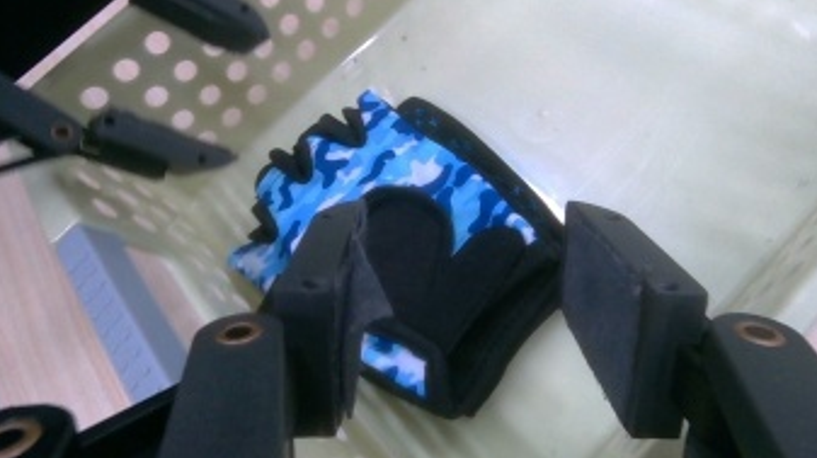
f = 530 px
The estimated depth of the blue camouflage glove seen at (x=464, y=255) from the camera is 17.3 cm.
